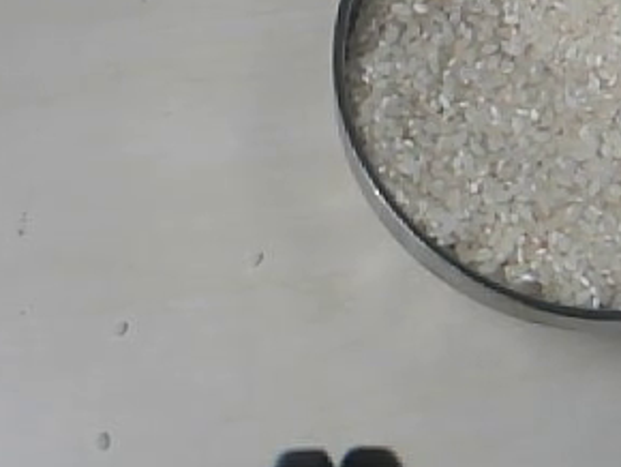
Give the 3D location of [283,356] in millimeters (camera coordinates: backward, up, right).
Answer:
(-317, -37, -8)

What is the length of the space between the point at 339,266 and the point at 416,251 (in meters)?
0.065

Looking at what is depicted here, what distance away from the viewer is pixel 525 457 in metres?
0.307

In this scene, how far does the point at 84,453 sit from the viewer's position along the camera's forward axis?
308mm

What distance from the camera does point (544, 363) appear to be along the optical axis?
0.316 metres

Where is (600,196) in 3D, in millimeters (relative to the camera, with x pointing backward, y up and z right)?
(-271, 10, 75)

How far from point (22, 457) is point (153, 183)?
0.301 feet

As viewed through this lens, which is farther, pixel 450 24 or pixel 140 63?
pixel 140 63

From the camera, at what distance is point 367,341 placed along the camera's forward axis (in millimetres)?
318

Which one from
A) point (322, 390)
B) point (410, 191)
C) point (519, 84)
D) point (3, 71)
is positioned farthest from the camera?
point (3, 71)

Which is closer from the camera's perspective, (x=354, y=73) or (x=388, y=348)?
(x=354, y=73)

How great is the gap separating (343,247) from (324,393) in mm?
46

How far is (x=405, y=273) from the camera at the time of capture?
12.78 inches

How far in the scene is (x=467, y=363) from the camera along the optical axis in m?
0.316

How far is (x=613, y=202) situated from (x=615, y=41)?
5.1cm

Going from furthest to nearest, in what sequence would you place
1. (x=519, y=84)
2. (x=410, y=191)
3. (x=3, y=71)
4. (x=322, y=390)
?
(x=3, y=71) > (x=322, y=390) > (x=519, y=84) > (x=410, y=191)

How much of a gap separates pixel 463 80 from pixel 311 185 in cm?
6.8

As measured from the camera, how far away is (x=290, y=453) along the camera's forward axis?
30.8 centimetres

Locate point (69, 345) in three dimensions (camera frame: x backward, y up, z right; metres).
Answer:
(-0.318, -0.034, -0.072)

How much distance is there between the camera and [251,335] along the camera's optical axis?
0.319 meters

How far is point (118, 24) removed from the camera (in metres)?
0.351

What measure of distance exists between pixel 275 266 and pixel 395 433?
63 mm

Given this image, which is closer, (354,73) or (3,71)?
(354,73)
